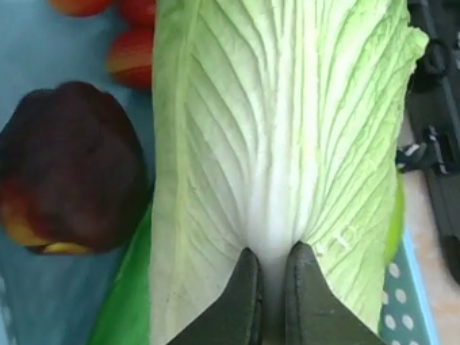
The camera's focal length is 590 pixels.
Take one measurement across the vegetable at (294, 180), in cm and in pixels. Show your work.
Actual size: about 6.5 cm
Edges: (157, 179), (395, 182)
Apparent size = sqrt((395 - 157)^2 + (182 - 179)^2) = 238 px
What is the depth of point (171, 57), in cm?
14.9
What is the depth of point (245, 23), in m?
0.14
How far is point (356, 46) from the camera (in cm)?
14.5
